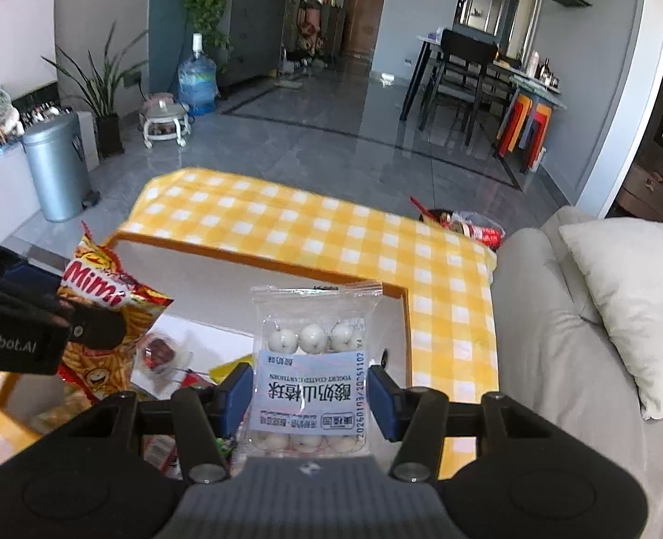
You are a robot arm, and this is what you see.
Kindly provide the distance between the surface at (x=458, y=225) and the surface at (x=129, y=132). around 6.4 feet
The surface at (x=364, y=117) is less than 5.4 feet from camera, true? no
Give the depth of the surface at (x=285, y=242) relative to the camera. around 1.7 feet
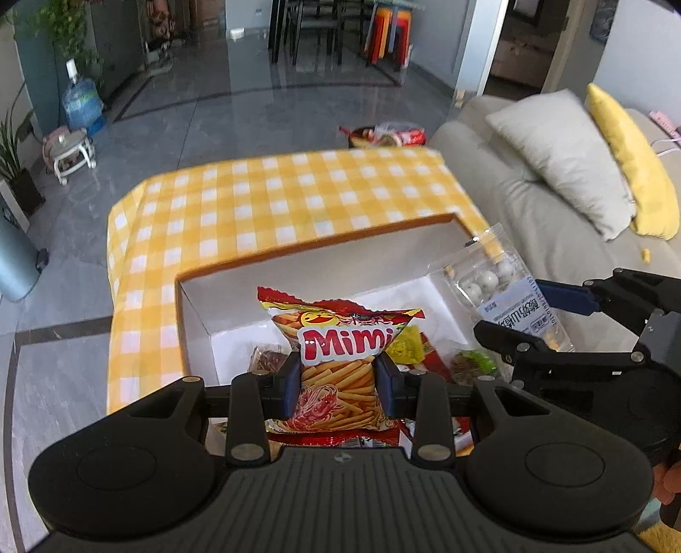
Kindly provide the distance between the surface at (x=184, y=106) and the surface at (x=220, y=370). around 6.6 feet
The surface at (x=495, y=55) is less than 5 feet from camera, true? no
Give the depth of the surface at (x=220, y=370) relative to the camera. around 1.0 feet
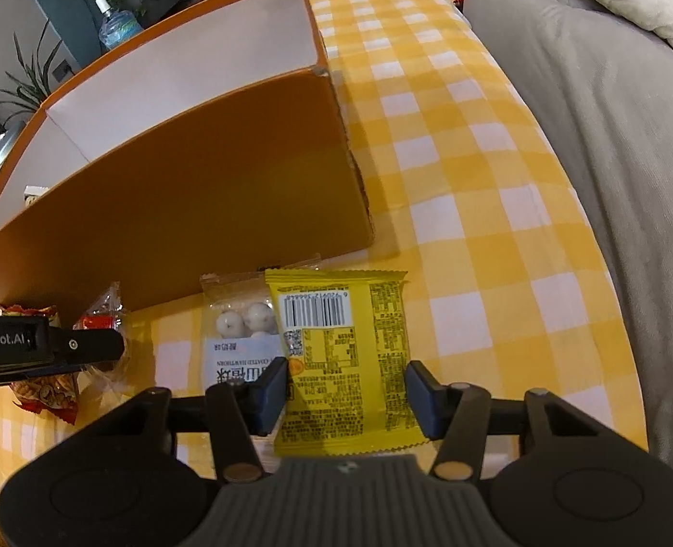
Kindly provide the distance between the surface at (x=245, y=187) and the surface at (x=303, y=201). around 0.1 feet
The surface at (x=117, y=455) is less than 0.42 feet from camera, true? yes
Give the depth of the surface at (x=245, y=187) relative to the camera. around 0.5 feet
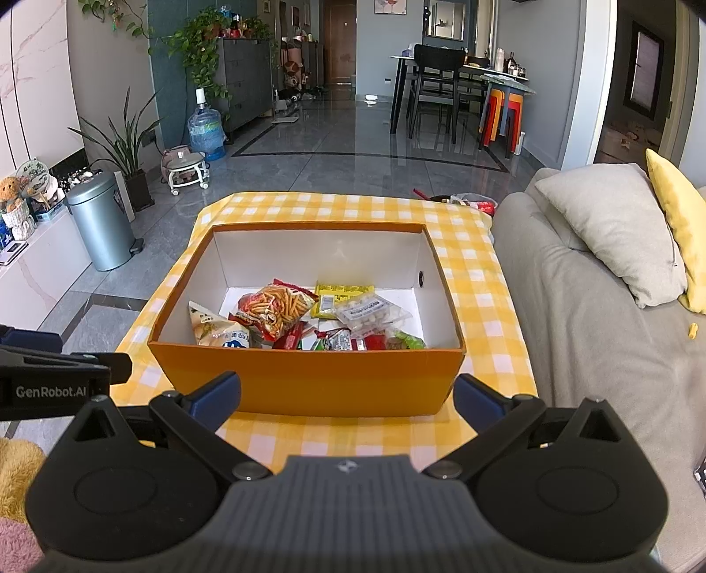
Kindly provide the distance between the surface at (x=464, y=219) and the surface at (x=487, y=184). around 5.0 feet
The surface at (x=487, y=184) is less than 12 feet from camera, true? yes
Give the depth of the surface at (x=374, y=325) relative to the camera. around 1.3 feet
